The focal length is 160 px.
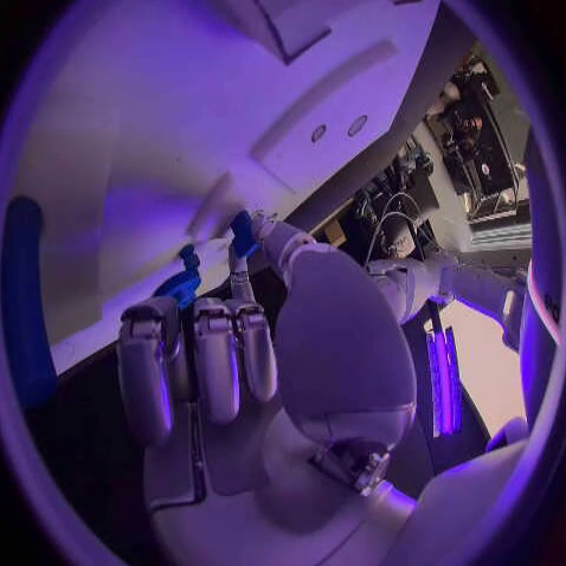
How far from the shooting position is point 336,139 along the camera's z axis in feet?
0.358

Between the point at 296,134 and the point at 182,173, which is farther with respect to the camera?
the point at 296,134

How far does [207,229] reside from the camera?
0.108 m

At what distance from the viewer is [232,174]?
0.278 ft

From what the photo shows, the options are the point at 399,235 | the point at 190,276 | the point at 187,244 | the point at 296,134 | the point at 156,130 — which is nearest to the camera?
the point at 156,130

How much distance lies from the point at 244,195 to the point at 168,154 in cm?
6.5

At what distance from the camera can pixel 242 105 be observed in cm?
5.1

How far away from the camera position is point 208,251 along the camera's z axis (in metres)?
0.156

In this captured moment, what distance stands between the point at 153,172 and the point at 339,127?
0.123 m

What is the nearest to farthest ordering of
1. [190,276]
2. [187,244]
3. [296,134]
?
[296,134] < [187,244] < [190,276]

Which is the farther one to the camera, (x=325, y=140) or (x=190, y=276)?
(x=190, y=276)

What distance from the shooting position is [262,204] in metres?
0.137

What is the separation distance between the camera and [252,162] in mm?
87

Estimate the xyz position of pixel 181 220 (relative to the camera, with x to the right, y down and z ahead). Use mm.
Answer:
(-65, -32, 87)

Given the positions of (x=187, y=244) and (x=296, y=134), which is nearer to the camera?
(x=296, y=134)

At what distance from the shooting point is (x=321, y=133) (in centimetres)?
9.2

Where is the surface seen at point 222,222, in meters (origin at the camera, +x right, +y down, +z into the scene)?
(-0.047, -0.038, 0.116)

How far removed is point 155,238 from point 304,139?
110 mm

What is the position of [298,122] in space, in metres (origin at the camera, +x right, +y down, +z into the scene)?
(0.010, -0.074, 0.074)

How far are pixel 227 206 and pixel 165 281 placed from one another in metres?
0.094

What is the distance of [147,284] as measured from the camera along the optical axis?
111 millimetres

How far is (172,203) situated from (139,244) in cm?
3.0
